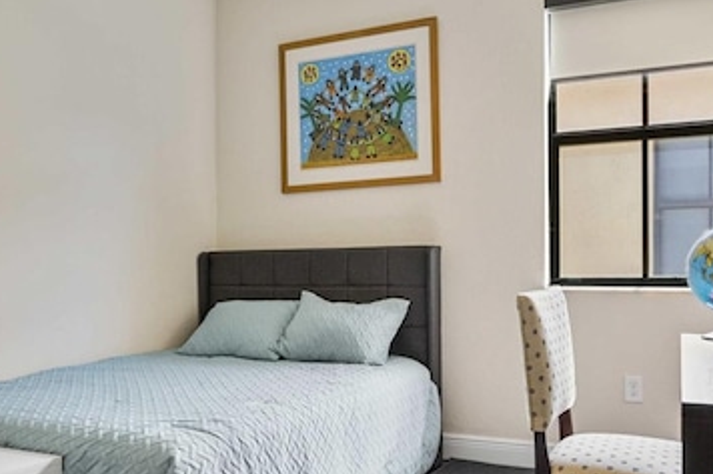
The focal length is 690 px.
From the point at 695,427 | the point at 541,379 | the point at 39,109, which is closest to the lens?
the point at 695,427

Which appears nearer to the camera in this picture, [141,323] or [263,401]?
[263,401]

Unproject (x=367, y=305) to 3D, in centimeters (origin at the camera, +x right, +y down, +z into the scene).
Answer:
(5, 33, 333)

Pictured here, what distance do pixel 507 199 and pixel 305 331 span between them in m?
1.15

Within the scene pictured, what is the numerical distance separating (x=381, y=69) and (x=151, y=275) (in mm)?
1594

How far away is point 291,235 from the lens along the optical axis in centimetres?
384

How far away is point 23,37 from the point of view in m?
2.93

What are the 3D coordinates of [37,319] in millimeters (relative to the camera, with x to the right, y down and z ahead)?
(-1353, 351, 2907)

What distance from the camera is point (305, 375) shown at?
9.04 ft

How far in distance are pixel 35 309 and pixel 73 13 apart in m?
1.34

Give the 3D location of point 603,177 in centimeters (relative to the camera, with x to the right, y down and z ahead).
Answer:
(116, -28, 327)

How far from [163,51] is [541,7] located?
193 centimetres

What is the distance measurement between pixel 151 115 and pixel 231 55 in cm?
71

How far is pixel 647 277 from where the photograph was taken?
10.4ft

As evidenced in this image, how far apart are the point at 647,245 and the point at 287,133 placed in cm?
195

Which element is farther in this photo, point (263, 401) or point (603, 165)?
point (603, 165)

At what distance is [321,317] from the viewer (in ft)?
10.6

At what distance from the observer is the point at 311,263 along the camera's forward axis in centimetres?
362

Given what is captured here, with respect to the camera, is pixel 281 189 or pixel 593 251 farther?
pixel 281 189

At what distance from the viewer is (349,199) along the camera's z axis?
3696 mm

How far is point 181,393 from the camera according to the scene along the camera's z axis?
7.82 feet

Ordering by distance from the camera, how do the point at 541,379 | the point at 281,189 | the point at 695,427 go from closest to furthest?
the point at 695,427 → the point at 541,379 → the point at 281,189

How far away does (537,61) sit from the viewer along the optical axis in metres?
3.30
